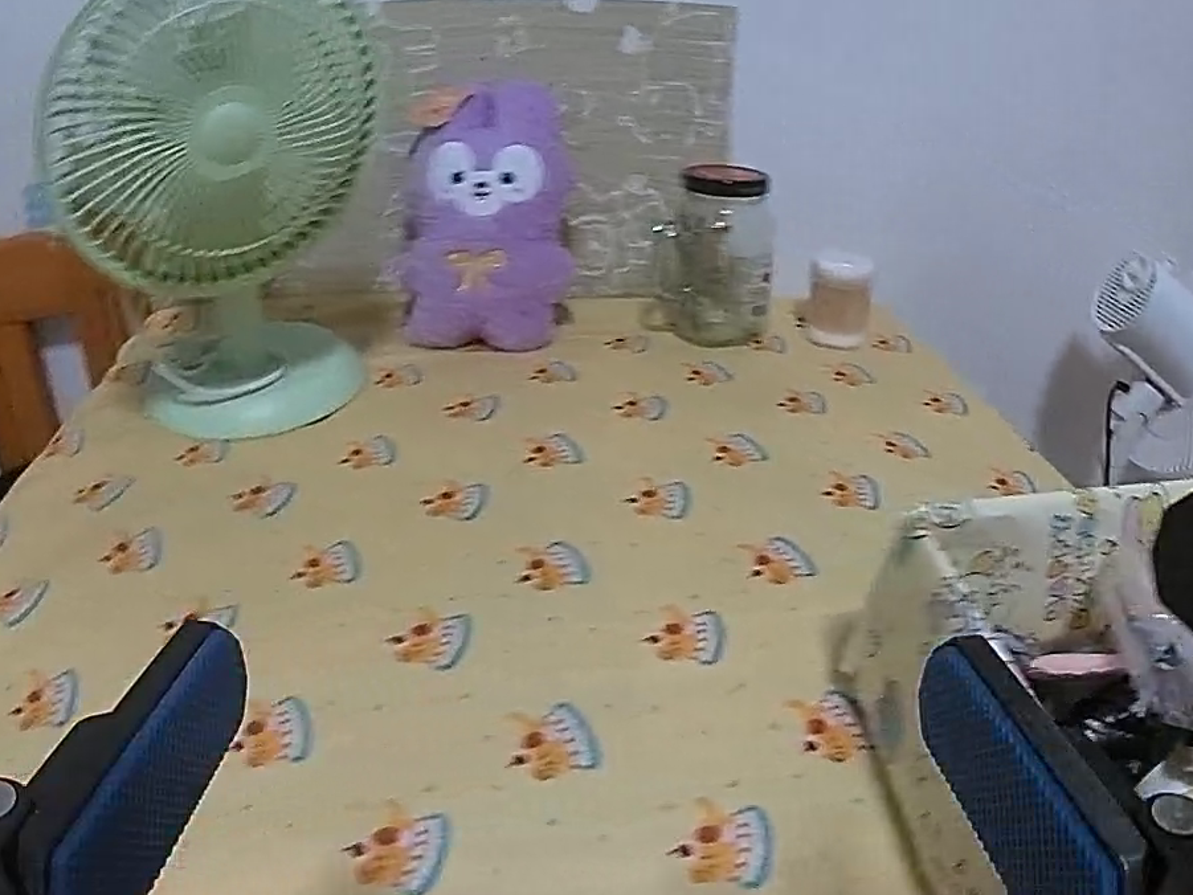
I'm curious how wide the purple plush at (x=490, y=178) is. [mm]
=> My estimate is 125mm.
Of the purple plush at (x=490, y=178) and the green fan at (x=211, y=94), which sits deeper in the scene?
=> the purple plush
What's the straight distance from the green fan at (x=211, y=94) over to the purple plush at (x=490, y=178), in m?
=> The distance is about 0.273m.
